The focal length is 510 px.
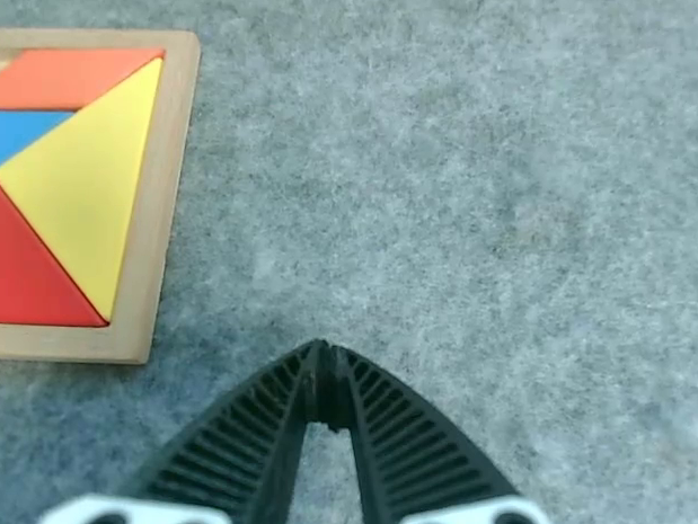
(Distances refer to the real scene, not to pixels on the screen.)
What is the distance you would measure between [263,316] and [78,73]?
0.11 m

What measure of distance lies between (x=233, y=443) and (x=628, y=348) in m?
0.12

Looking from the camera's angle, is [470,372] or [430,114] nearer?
[470,372]

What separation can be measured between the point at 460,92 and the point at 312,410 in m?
0.13

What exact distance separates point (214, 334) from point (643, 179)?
150 mm

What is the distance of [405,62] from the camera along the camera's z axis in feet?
0.62

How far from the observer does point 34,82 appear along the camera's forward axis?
7.12 inches

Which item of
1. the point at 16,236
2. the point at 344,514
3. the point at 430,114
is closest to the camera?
the point at 344,514

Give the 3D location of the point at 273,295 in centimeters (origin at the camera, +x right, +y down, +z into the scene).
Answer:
(-2.4, 1.1, 16.2)

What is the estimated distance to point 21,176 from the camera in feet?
0.55

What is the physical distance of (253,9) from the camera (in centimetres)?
20.1

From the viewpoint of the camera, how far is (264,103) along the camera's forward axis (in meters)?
0.19

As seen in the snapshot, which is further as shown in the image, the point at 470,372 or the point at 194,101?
the point at 194,101

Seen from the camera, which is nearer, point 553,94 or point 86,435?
point 86,435

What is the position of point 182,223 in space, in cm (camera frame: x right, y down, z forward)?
(-5.6, -1.3, 17.2)

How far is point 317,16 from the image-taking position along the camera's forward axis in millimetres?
198

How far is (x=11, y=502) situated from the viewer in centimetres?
14.5

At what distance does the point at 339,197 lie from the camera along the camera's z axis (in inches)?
6.77

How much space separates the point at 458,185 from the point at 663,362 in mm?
83

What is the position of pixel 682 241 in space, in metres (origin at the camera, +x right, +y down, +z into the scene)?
(0.108, -0.007, 0.162)

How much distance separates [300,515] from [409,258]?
0.08m

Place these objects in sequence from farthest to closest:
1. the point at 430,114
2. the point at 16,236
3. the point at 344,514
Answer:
the point at 430,114, the point at 16,236, the point at 344,514

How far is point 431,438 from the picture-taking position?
94mm
